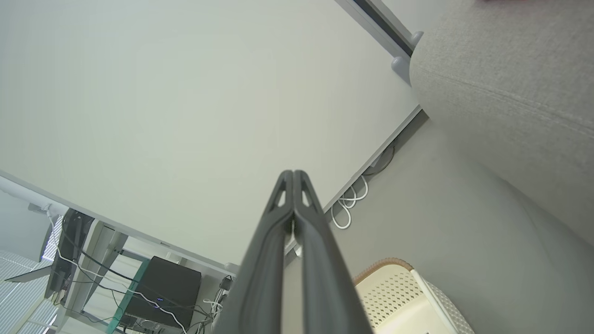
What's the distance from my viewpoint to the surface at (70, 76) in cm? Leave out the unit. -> 54.8
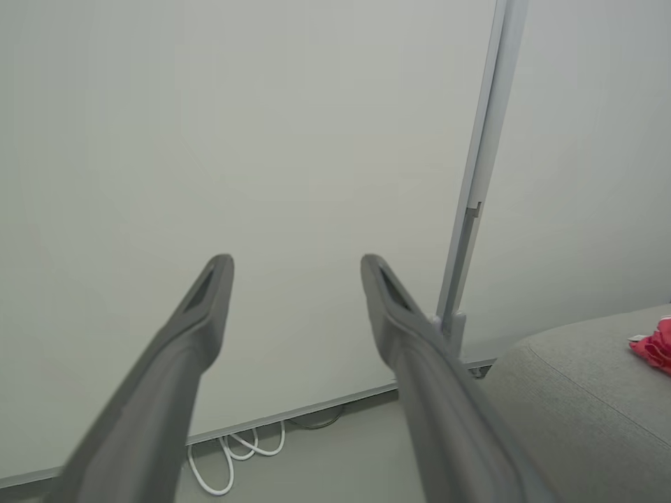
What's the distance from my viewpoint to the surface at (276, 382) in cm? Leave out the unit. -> 64.9
